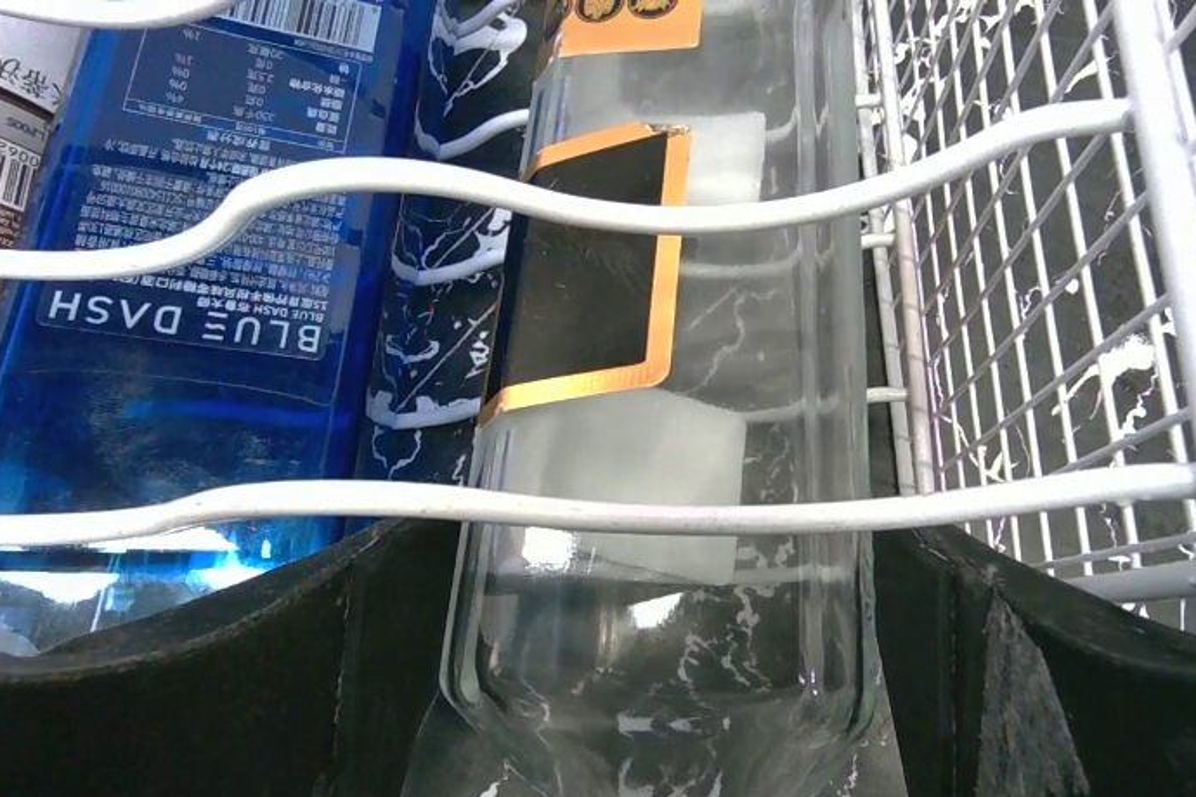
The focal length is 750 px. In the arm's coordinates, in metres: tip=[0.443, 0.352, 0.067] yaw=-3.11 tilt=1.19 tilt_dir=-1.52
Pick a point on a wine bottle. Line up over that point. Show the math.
Wine bottle: pixel (661, 434)
Spot straight below the gripper: (665, 512)
Error right in the picture ~ 0.002 m
Error up in the picture ~ 0.005 m
Picture right, in the arm's axes = (cos(yaw), sin(yaw)) = (cos(-3.11), sin(-3.11)) = (-1.000, -0.032)
Picture up, in the arm's axes = (-sin(yaw), cos(yaw)) = (0.032, -1.000)
Move = error right * picture right + error up * picture up = 0.002 * (-1.000, -0.032) + 0.005 * (0.032, -1.000) = (-0.002, -0.005) m
Goal = tip + move = (0.443, 0.352) + (-0.002, -0.005) = (0.441, 0.347) m
Length of the move = sqrt((-0.002)**2 + (-0.005)**2) = 0.005 m
Already lined up (within 0.02 m)? 0.005 < 0.02, so yes
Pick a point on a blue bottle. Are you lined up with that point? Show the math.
Blue bottle: pixel (177, 347)
Spot straight below the gripper: (665, 512)
Error right in the picture ~ -0.081 m
Error up in the picture ~ 0.024 m
Picture right, in the arm's axes = (cos(yaw), sin(yaw)) = (cos(-3.11), sin(-3.11)) = (-1.000, -0.032)
Picture up, in the arm's axes = (-sin(yaw), cos(yaw)) = (0.032, -1.000)
Move = error right * picture right + error up * picture up = -0.081 * (-1.000, -0.032) + 0.024 * (0.032, -1.000) = (0.082, -0.021) m
Goal = tip + move = (0.443, 0.352) + (0.082, -0.021) = (0.525, 0.331) m
Length of the move = sqrt(0.082**2 + (-0.021)**2) = 0.085 m
Lined up (within 0.02 m)? 0.085 >= 0.02, so no
